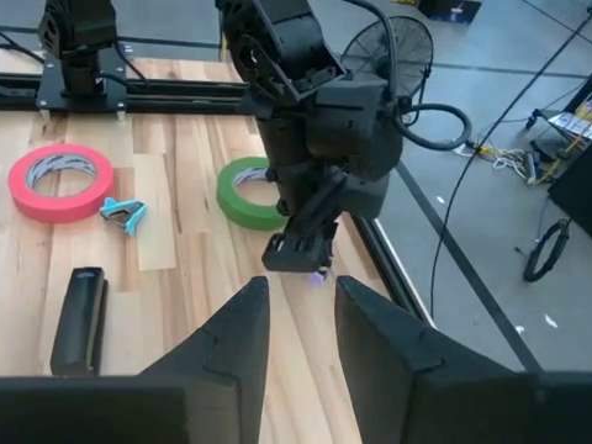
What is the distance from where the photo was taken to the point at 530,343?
1.59 meters

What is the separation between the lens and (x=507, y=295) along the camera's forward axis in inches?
68.49

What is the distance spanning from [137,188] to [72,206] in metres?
0.09

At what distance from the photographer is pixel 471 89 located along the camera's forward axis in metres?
3.10

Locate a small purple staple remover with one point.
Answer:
(316, 274)

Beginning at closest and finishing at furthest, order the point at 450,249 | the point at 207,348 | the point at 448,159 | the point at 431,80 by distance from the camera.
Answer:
the point at 207,348 → the point at 450,249 → the point at 448,159 → the point at 431,80

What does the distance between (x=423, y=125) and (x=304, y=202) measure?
2368 millimetres

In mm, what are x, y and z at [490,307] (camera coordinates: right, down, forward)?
(781, 347, 1667)

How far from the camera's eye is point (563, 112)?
2812mm

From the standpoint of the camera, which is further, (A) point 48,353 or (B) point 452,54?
(B) point 452,54

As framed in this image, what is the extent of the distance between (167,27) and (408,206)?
7.027 feet

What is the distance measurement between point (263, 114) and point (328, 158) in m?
0.07

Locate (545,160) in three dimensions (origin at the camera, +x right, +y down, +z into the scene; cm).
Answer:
(148.9, -36.5, 249.3)

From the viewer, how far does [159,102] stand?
638 mm

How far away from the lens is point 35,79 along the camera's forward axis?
1.963 ft

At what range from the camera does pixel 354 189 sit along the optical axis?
1.274ft

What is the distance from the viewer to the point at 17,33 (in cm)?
227.0

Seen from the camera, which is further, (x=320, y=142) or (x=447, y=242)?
(x=447, y=242)
